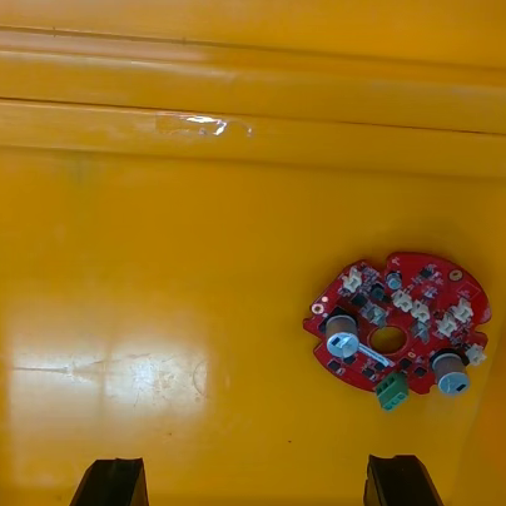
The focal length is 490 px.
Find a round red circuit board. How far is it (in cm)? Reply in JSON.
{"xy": [431, 304], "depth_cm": 24.4}
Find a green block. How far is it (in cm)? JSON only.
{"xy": [390, 393], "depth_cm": 26.2}
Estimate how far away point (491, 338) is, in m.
0.266
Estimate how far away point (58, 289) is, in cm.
24.8
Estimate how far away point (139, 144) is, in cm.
16.0
